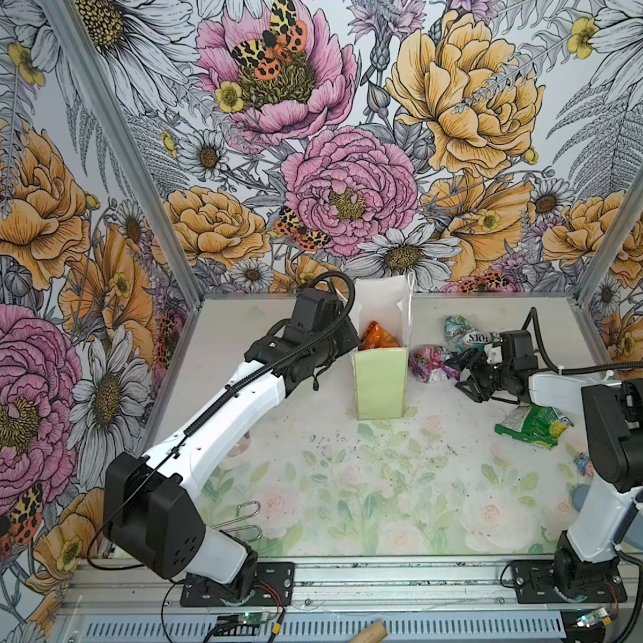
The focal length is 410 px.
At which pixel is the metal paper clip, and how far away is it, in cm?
(227, 524), 82.6 cm
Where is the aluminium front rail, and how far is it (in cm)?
(450, 587), 76.9 cm
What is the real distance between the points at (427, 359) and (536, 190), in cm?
50.2
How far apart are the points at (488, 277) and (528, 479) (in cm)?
60.7
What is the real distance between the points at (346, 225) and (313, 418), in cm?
50.8
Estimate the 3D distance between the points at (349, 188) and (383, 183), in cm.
8.4
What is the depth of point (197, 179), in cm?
98.8
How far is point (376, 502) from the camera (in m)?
0.85
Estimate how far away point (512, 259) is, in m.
1.18
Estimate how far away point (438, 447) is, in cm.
93.2
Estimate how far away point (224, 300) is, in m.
1.25
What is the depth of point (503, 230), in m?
1.10
